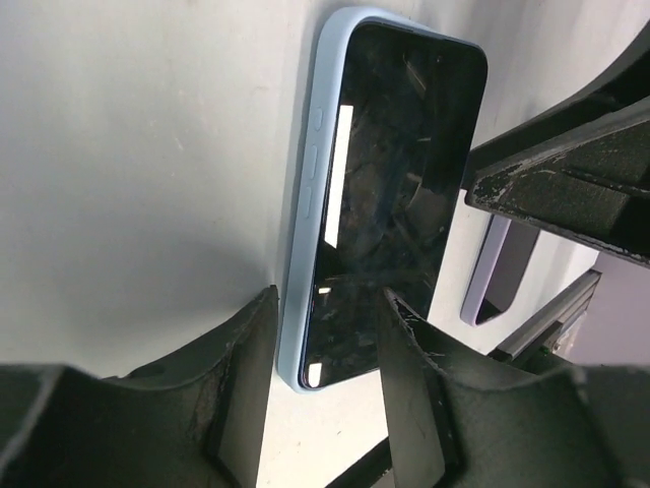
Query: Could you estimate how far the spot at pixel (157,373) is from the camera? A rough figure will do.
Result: 3 in
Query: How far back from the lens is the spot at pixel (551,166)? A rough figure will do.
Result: 6 in
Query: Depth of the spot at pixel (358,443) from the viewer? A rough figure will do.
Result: 10 in
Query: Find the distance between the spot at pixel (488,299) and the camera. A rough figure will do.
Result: 12 in
